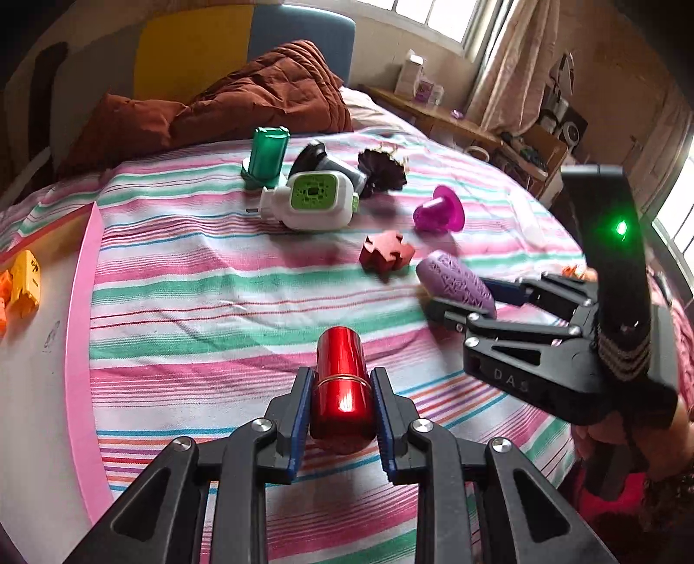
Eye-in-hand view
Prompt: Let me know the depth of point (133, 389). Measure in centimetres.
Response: 11.0 centimetres

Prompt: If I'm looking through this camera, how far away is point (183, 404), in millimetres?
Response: 115 millimetres

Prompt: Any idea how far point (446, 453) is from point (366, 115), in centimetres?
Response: 62.8 centimetres

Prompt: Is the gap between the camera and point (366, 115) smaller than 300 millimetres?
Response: No

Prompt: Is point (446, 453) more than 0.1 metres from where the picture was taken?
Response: No

